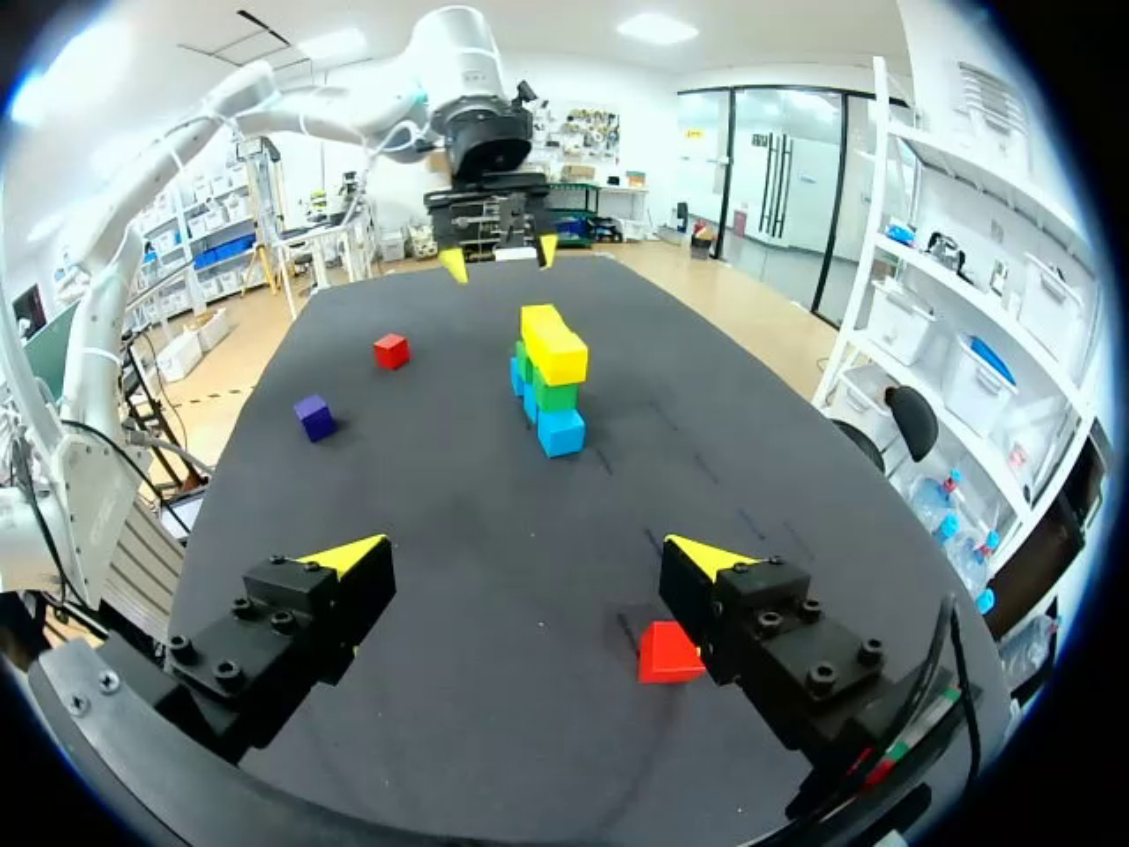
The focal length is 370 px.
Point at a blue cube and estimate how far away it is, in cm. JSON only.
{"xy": [558, 427], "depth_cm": 29.6}
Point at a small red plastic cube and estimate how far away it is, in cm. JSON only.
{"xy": [667, 653], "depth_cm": 15.3}
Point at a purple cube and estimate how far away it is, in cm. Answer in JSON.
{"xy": [311, 410], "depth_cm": 30.4}
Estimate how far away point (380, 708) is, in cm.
14.3
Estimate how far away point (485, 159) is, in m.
0.295
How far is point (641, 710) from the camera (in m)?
0.149
